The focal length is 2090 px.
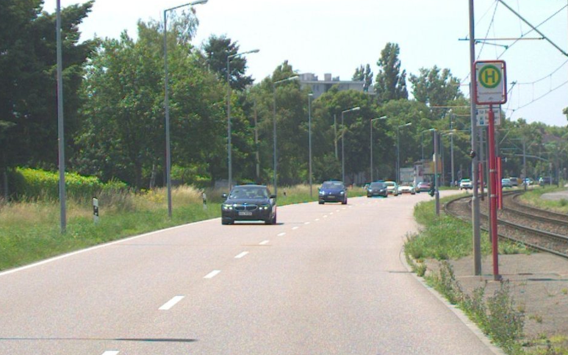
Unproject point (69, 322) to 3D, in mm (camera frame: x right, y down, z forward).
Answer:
(-2277, 1531, 22165)

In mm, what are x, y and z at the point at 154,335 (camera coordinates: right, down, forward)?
(-1268, 1527, 20361)

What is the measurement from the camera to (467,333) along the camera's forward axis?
2100cm

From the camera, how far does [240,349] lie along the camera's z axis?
18.9 metres

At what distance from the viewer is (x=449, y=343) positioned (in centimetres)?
1994

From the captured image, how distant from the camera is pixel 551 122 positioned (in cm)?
4111

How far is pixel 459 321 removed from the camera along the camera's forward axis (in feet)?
74.2

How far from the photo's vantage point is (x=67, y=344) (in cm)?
1933

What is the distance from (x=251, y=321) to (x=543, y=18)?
4189 centimetres

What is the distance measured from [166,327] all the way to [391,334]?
2326 mm

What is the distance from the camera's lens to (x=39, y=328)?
21.1 meters

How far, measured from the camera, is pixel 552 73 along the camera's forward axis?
135 ft

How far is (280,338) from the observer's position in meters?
20.4

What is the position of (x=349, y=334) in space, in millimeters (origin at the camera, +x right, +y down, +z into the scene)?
(653, 1548, 20709)
